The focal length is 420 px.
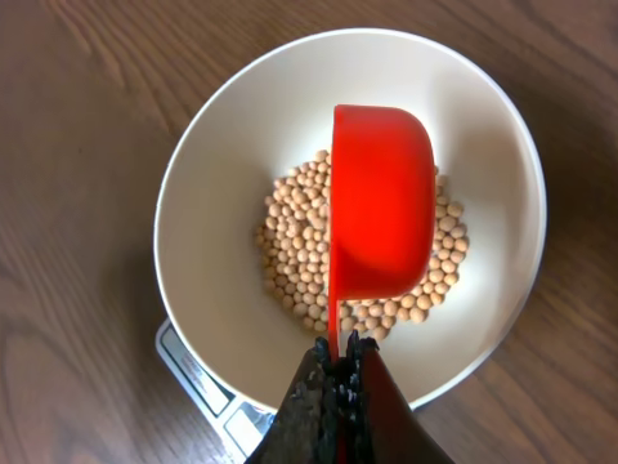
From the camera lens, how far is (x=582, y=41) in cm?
25.0

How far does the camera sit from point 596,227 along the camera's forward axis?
226mm

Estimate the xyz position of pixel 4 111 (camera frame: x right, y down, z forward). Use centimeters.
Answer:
(-30.1, -11.9, 42.5)

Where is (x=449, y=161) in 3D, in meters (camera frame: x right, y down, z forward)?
(0.073, -0.036, 0.212)

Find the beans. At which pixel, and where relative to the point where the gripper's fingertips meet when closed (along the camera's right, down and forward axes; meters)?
(296, 251), offset (-0.011, -0.023, 0.141)

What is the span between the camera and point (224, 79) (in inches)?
13.37

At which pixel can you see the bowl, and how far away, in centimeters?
[198,168], 21.5 centimeters

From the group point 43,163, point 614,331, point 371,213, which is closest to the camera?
point 371,213

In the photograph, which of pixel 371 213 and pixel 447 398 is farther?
pixel 447 398

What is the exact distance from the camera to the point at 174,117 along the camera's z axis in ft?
1.143

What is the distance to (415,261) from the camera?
0.103 metres

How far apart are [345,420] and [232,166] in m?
0.180

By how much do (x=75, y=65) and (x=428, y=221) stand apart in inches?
16.63

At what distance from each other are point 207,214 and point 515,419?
0.198 m

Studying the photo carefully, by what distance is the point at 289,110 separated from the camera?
22.5 cm

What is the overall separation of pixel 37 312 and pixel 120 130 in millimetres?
165

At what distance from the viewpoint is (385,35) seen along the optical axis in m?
0.181

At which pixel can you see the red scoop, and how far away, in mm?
(379, 193), 100 mm

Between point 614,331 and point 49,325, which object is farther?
point 49,325

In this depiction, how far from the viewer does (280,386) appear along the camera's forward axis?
178mm
